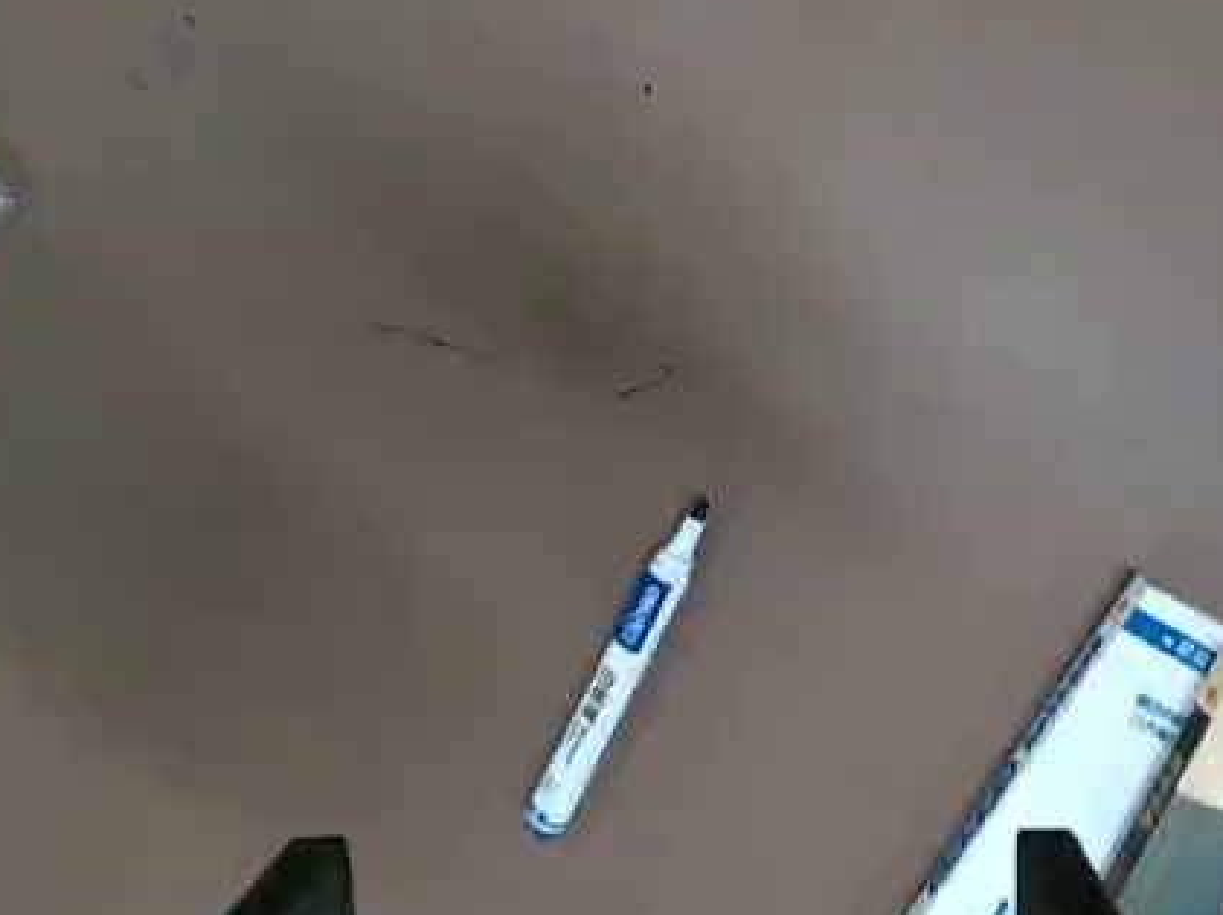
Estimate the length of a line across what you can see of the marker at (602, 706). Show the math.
Actual size ≈ 13.7 cm
Edges: (538, 836), (705, 497)
Apparent size = sqrt((705 - 538)^2 + (836 - 497)^2) = 378 px
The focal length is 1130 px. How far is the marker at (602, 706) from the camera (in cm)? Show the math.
Depth = focal length * actual size / apparent size = 1130 * 13.7 / 378 = 41.0 cm
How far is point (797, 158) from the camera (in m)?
0.369
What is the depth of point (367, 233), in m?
0.382
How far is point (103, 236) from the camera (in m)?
0.387
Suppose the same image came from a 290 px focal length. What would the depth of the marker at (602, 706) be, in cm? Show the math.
Depth = focal length * actual size / apparent size = 290 * 13.7 / 378 = 10.5 cm
